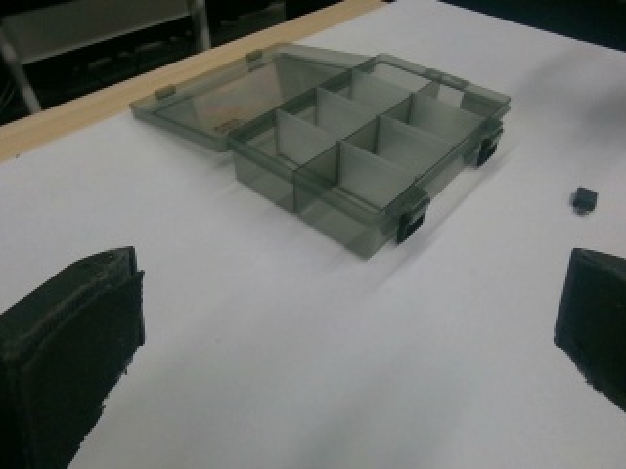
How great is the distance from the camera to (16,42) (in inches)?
54.60

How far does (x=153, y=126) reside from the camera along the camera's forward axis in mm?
380

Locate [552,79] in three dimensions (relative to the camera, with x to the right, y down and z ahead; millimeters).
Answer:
(266, -172, 468)

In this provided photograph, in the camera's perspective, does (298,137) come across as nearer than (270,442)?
No

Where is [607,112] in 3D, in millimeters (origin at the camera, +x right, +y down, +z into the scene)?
(295, -122, 423)

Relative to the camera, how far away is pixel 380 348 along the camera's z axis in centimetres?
23.6

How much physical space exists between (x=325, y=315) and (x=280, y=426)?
2.67 inches

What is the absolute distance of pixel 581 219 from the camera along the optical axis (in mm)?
313

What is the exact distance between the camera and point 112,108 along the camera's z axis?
1.311ft

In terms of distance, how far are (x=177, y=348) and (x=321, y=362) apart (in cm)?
8.0

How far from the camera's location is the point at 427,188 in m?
0.29

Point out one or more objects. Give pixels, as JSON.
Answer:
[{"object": "box", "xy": [366, 147]}]

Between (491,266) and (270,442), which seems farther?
(491,266)

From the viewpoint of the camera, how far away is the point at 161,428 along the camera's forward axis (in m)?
0.20

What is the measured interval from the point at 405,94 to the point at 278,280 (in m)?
0.20

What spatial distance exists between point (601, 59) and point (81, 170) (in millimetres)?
578

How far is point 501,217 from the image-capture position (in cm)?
31.2

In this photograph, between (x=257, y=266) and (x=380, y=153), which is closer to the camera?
(x=257, y=266)
